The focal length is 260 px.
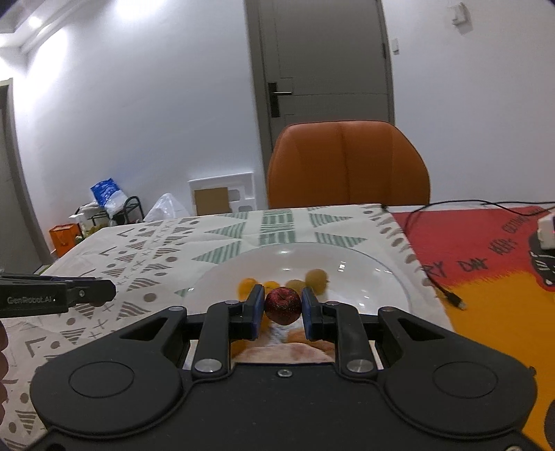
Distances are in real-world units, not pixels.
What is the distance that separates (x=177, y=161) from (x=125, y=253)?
144.3cm

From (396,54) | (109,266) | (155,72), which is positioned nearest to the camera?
(109,266)

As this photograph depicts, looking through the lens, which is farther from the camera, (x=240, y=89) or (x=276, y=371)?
(x=240, y=89)

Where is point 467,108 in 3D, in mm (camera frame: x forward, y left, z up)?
(742, -709, 470)

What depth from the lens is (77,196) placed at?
177.5cm

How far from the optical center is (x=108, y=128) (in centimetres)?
155.0

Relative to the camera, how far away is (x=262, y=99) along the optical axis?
1492 millimetres

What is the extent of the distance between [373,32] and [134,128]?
1792 mm

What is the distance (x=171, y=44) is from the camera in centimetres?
130.5

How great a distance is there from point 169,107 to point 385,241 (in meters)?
1.71

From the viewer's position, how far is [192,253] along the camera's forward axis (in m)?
0.38

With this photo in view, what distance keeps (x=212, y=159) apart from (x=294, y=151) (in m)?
1.13

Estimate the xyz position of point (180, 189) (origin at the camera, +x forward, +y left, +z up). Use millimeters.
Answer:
(1756, 757, 286)

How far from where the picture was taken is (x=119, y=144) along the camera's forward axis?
5.275 ft

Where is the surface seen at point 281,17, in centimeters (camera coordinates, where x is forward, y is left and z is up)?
(124.4, 2.6, 135.0)

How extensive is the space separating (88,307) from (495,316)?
0.50 m

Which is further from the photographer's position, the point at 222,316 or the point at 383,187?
the point at 383,187

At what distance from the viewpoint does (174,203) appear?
164.4 centimetres

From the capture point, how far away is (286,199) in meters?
0.68

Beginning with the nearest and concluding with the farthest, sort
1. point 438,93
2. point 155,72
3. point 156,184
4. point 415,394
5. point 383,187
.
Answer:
1. point 415,394
2. point 383,187
3. point 438,93
4. point 155,72
5. point 156,184

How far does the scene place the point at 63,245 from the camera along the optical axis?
183.8 centimetres

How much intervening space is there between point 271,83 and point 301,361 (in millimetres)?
1629
